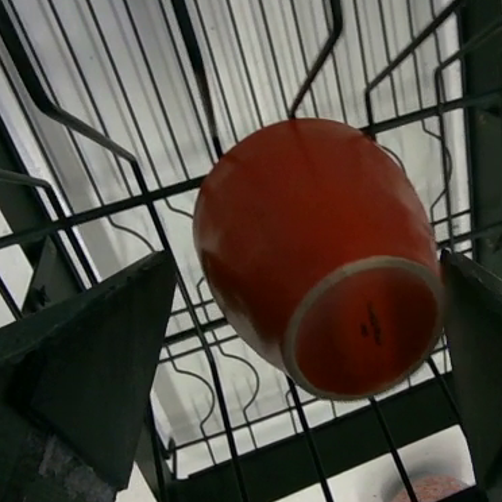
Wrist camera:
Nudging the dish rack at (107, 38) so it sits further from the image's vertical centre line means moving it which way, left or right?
left
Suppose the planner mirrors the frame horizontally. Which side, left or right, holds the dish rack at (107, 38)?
right
